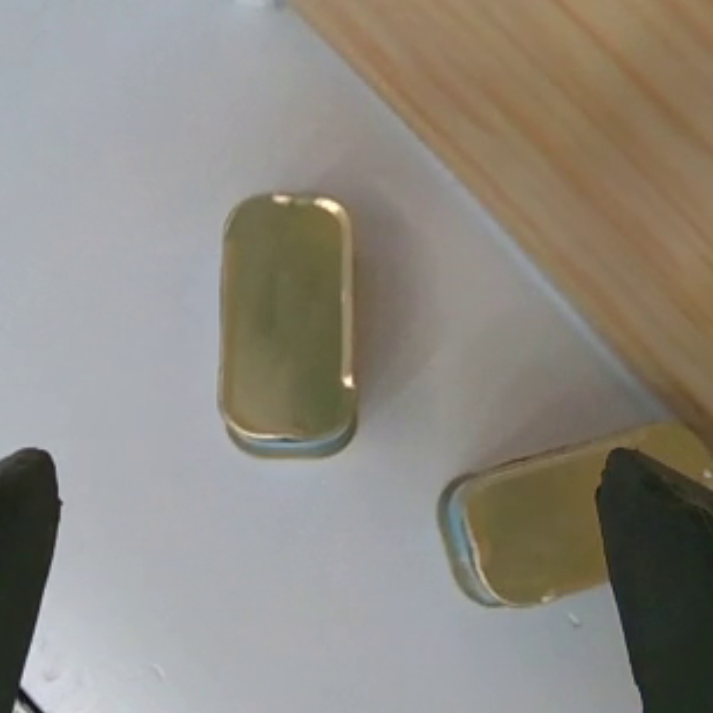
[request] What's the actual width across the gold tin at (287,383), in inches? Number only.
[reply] 1.9
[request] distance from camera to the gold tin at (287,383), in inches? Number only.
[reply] 13.3
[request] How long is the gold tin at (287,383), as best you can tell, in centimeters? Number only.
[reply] 10.0
